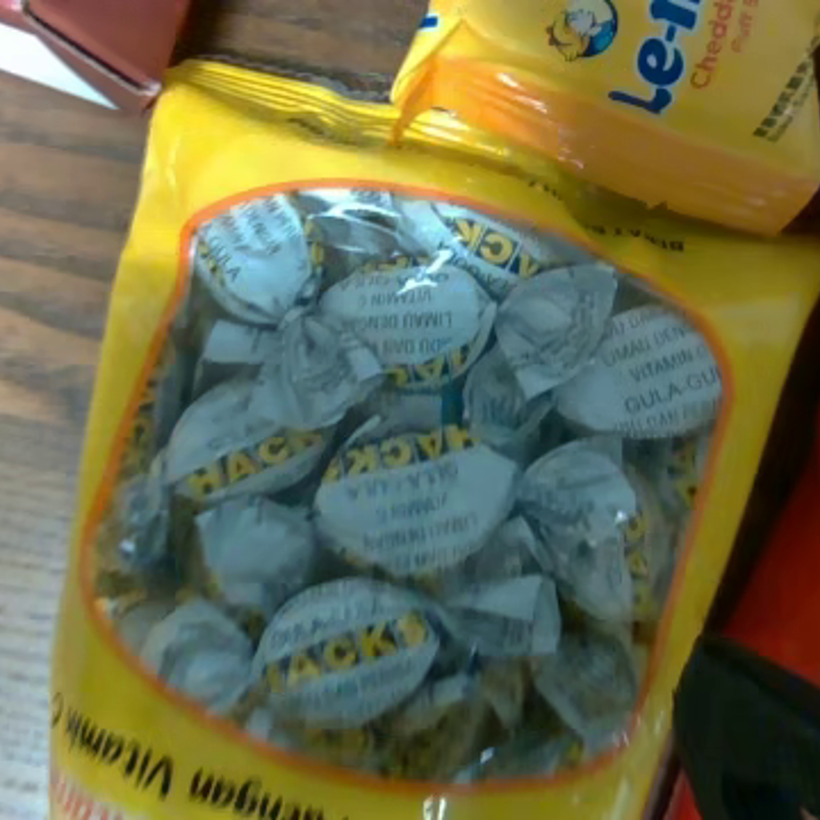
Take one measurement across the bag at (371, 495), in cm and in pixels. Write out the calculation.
Real size ~ 9.3 cm
Edges: (89, 428), (716, 578)
Apparent size = sqrt((716 - 89)**2 + (578 - 428)**2) = 645 px
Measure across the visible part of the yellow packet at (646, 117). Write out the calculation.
Real size ~ 5.0 cm
Edges: (458, 117), (818, 117)
Apparent size = 818 - 458 = 360 px
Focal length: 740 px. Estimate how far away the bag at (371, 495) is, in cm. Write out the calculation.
Depth = focal length * real size / apparent size = 740 * 9.3 / 645 = 10.7 cm
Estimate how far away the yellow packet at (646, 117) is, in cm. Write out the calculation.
Depth = focal length * real size / apparent size = 740 * 5.0 / 360 = 10.3 cm
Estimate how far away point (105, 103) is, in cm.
13.2
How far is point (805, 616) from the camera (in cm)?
10.8
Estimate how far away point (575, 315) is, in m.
0.103
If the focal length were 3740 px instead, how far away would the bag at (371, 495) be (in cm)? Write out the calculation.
Depth = focal length * real size / apparent size = 3740 * 9.3 / 645 = 53.9 cm
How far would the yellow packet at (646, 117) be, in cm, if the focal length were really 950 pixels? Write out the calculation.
Depth = focal length * real size / apparent size = 950 * 5.0 / 360 = 13.2 cm
